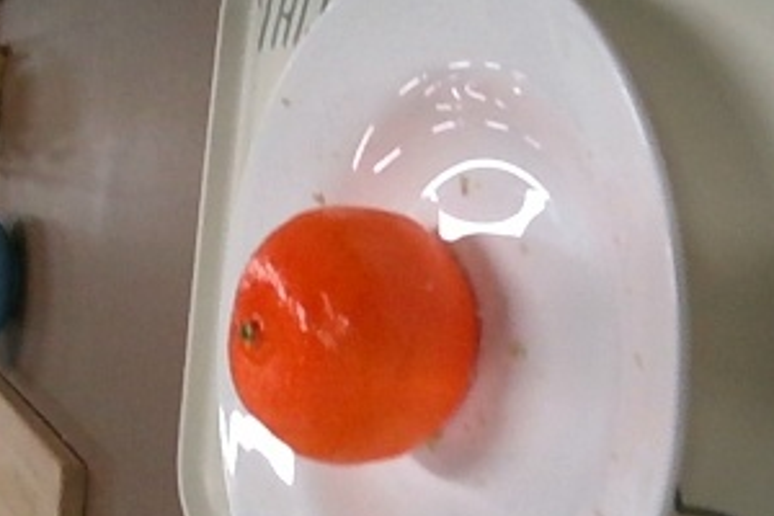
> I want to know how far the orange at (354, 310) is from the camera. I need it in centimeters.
25.3 cm
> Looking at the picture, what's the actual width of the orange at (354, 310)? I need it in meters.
0.067 m
